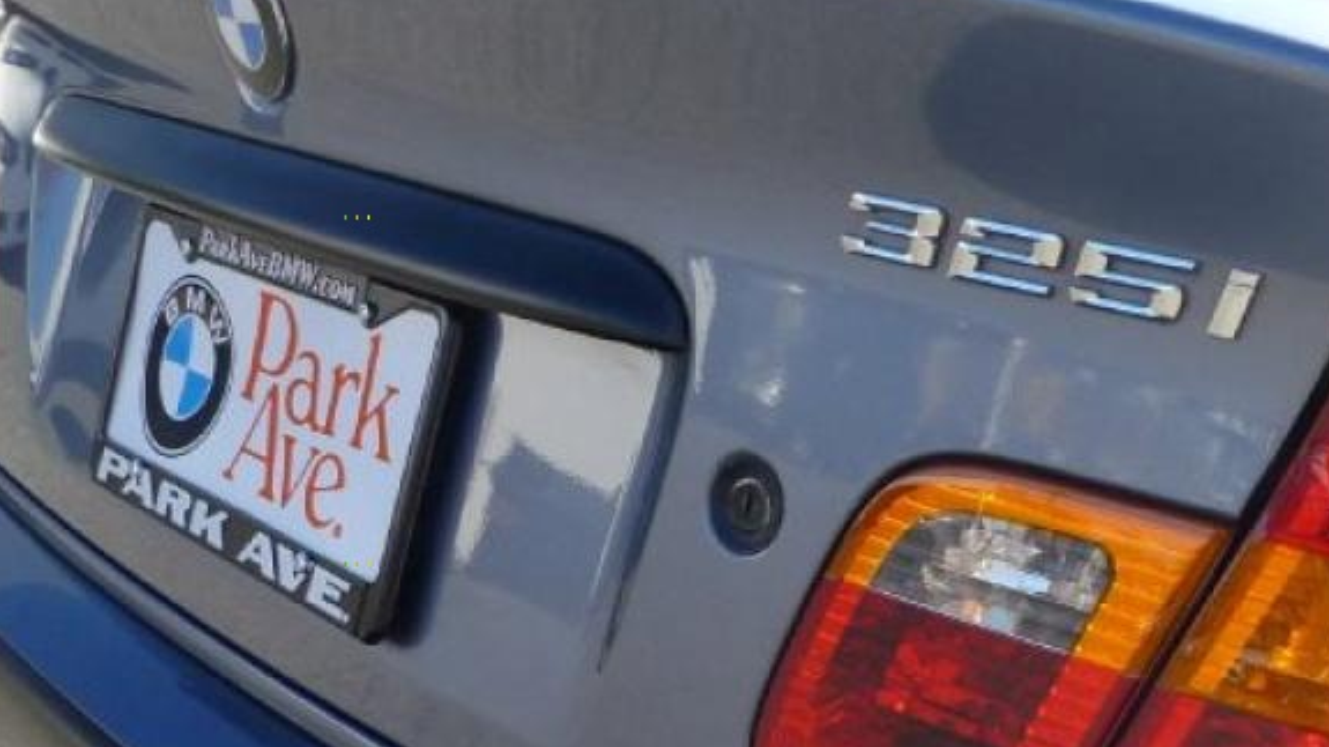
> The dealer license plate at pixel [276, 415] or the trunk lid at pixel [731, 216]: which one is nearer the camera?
The trunk lid, by the look of it.
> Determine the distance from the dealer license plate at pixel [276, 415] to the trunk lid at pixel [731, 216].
approx 0.35 meters
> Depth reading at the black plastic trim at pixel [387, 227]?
Maybe 1.53 meters.
